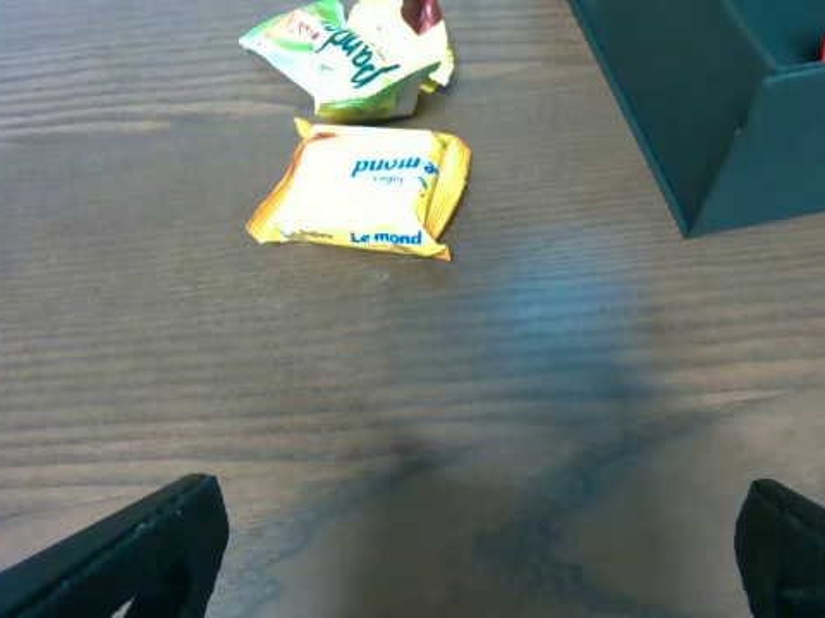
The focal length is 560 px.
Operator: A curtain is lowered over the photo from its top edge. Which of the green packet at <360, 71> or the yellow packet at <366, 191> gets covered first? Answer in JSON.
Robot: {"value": "the green packet"}
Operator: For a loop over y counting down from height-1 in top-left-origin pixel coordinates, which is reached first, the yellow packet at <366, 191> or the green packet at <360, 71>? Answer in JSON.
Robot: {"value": "the yellow packet"}
